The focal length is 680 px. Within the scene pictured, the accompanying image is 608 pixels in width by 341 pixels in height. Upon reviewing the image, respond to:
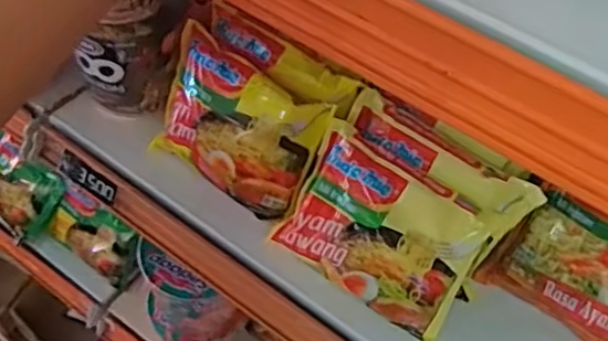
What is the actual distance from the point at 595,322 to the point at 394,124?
0.20 meters

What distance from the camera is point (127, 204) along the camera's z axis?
1.860 ft

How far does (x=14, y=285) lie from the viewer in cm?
127.9

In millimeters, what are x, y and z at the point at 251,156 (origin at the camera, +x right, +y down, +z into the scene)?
(-39, -11, 509)

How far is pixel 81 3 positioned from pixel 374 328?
416 mm

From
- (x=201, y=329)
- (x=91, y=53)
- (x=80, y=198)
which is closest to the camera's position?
(x=91, y=53)

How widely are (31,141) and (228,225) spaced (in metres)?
0.20

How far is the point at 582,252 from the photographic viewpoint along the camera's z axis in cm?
47.0

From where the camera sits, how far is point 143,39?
51.5 centimetres

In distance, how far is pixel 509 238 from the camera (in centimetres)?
50.0

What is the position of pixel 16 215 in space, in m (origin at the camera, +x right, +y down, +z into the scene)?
(-0.386, 0.061, 0.914)

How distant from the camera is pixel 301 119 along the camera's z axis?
19.27 inches

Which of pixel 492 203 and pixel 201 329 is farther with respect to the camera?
pixel 201 329

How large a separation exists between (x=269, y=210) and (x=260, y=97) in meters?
0.09

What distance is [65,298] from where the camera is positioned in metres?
0.94

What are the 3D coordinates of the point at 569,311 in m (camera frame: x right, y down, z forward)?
(0.186, 0.099, 0.474)

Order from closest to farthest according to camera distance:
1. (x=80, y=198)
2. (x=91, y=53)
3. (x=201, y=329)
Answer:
(x=91, y=53) < (x=201, y=329) < (x=80, y=198)

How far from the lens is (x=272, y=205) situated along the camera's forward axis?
531 millimetres

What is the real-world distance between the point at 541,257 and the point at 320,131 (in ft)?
0.60

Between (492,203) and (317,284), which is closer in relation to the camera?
(492,203)

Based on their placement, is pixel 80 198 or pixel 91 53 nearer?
pixel 91 53

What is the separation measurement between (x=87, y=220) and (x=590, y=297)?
636 mm

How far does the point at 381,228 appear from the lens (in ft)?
1.54
